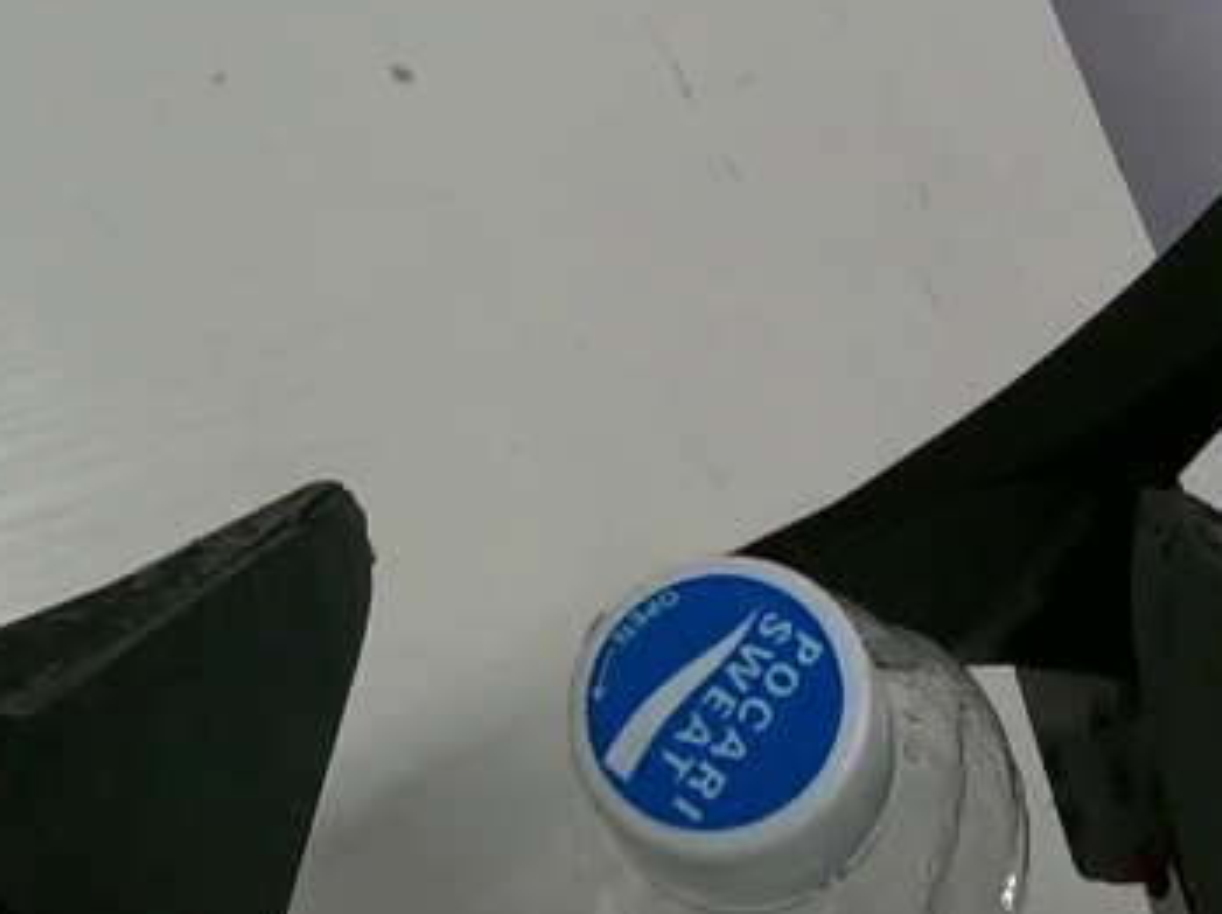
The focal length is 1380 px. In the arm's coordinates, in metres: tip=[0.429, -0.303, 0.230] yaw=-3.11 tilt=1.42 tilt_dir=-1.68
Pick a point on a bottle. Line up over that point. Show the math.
Bottle: at (800, 786)
Where the gripper would land: (66, 777)
Error right in the image ~ -0.002 m
Error up in the image ~ -0.030 m
Image right, in the arm's axes = (cos(yaw), sin(yaw)) = (cos(-3.11), sin(-3.11)) = (-1.000, -0.032)
Image up, in the arm's axes = (-sin(yaw), cos(yaw)) = (0.032, -1.000)
Move = error right * image right + error up * image up = -0.002 * (-1.000, -0.032) + (-0.030) * (0.032, -1.000) = (0.001, 0.030) m
New position = tip + move = (0.429, -0.303) + (0.001, 0.030) = (0.430, -0.273) m
Distance to move = sqrt(0.001**2 + 0.030**2) = 0.030 m
Already lined up (within 0.02 m)? 0.030 >= 0.02, so no
